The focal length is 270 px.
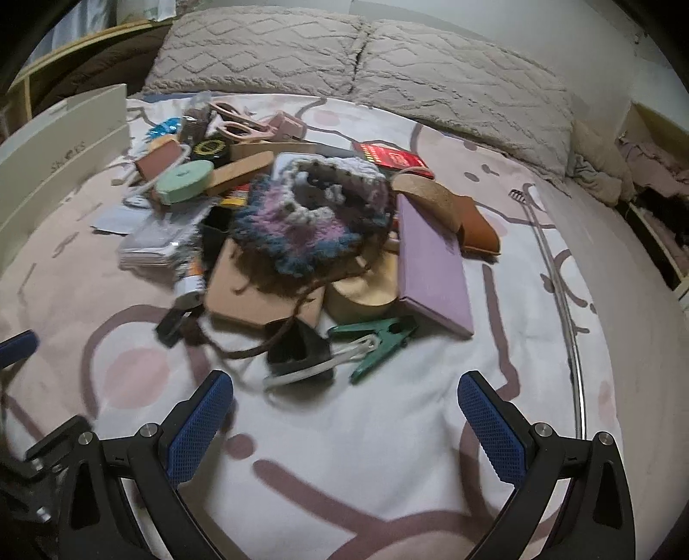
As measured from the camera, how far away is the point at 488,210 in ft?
0.910

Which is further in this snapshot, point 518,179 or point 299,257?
point 518,179

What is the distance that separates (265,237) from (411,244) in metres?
0.087

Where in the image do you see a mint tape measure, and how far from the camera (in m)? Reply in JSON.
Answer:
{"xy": [183, 182], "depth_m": 0.155}

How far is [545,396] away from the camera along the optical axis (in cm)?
13.3

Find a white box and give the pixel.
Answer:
(56, 164)

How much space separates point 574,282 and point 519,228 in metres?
0.096

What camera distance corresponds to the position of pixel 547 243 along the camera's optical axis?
9.93 inches

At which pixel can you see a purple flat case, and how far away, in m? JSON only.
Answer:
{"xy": [433, 263], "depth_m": 0.163}

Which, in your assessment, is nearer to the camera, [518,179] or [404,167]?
[404,167]

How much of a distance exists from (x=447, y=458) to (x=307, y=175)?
175mm

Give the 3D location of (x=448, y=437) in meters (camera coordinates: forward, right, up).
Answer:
(0.115, 0.052, -0.071)

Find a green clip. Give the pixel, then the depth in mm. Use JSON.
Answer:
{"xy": [379, 340], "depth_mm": 141}

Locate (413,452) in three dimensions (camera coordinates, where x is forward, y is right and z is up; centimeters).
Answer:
(10.9, 3.2, -7.4)

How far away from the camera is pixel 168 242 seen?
0.143 metres

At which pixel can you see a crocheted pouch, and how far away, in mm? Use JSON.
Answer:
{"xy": [310, 216], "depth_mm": 135}

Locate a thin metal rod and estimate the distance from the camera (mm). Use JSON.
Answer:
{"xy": [560, 293], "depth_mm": 201}

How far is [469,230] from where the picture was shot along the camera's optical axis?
0.206 meters

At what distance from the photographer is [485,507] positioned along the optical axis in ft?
0.294

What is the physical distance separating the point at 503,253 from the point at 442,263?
108 mm

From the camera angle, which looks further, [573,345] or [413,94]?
[413,94]

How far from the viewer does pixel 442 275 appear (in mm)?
164

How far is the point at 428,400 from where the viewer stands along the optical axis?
0.129 m
